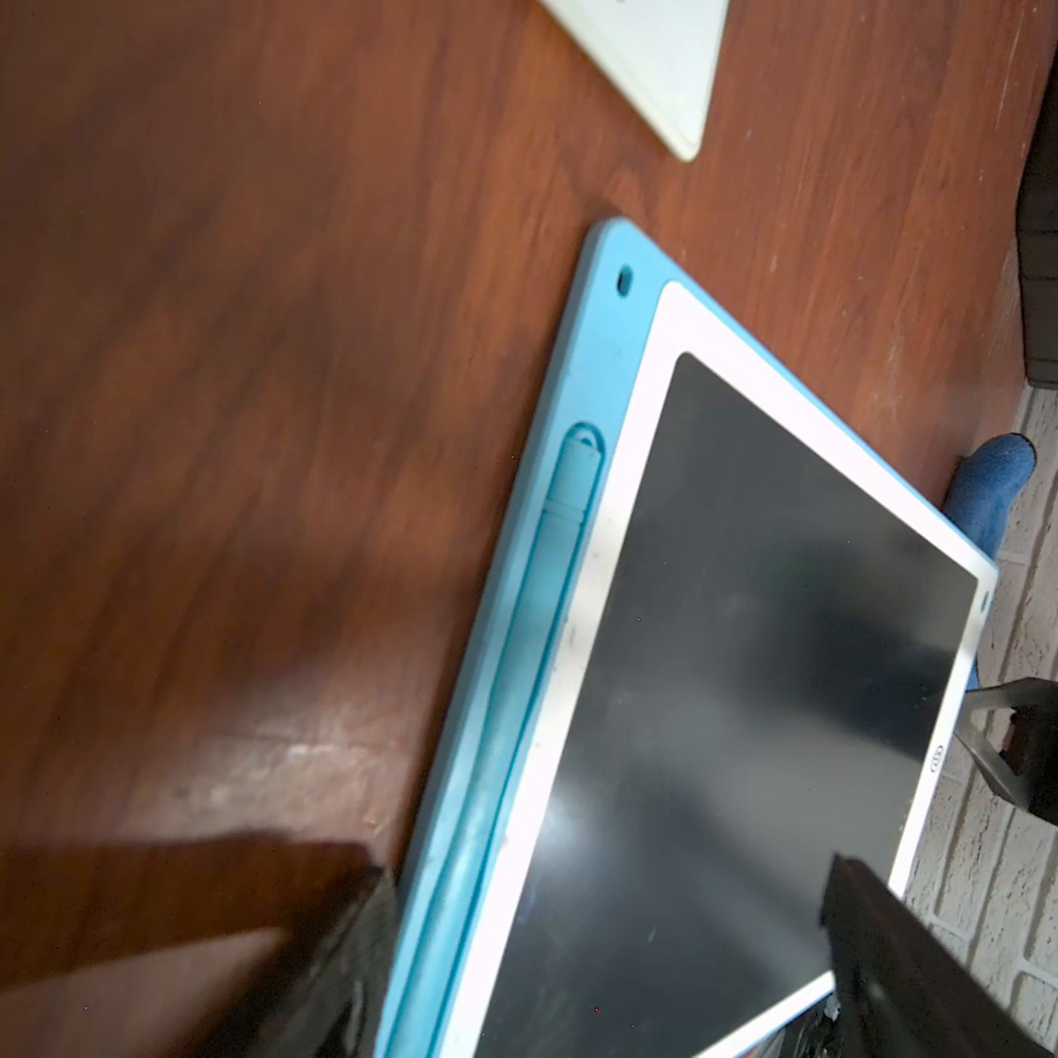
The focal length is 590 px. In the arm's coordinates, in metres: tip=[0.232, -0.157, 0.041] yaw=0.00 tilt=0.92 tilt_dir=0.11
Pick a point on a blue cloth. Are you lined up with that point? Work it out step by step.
Blue cloth: pixel (993, 478)
Spot straight below the gripper: (536, 824)
Gap right in the picture ≈ 0.421 m
Gap up in the picture ≈ -0.031 m (measured parallel to the ground, though from here the point appears above the landing spot)
Picture right, in the arm's axes = (cos(yaw), sin(yaw)) = (cos(0.00), sin(0.00)) = (1.000, 0.000)
Picture up, in the arm's axes = (-sin(yaw), cos(yaw)) = (0.000, 1.000)
Move = gap right × picture right + gap up × picture up = 0.421 × (1.000, 0.000) + (-0.031) × (0.000, 1.000) = (0.421, -0.031) m
Target = tip + move = (0.232, -0.157) + (0.421, -0.031) = (0.653, -0.188) m
Length of the move = √(0.421² + (-0.031)²) = 0.422 m
Lined up (within 0.02 m)? 0.422 ≥ 0.02, so no
